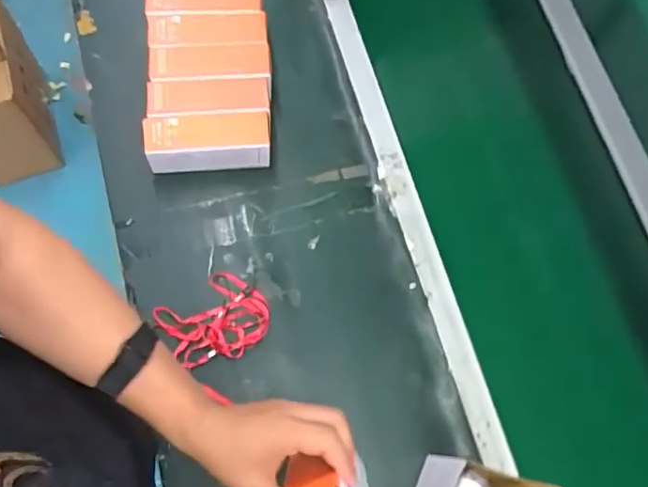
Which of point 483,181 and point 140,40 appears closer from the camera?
point 140,40

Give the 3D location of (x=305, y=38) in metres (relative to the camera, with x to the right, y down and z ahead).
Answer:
(-0.033, -0.340, 0.954)

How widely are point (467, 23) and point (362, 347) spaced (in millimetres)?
529

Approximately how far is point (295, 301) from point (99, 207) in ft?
4.025

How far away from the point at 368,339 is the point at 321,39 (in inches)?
20.10

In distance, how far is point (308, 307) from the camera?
785 millimetres

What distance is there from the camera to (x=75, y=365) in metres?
0.440

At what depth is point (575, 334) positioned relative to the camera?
1.092 meters

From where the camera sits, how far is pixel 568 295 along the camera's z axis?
1068 millimetres

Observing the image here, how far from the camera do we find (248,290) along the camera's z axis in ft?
2.539

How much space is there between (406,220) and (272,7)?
44.2 centimetres

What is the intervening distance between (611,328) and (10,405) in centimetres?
102.1

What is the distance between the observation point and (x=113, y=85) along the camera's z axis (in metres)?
0.857

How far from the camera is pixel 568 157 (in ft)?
3.224

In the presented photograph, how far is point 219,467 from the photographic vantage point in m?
0.451

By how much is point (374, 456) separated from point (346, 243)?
0.297m

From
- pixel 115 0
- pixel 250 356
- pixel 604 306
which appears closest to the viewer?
pixel 250 356

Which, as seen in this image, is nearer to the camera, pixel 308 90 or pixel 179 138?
pixel 179 138

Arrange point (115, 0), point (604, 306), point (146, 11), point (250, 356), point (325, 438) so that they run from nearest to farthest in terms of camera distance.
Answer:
point (325, 438) < point (250, 356) < point (146, 11) < point (115, 0) < point (604, 306)

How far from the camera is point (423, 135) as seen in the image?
103.7 cm

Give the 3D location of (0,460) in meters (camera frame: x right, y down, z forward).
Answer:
(-0.199, 0.133, 0.315)

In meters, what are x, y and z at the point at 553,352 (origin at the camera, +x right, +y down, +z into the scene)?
(0.447, 0.215, 1.123)

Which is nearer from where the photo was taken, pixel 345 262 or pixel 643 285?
pixel 345 262
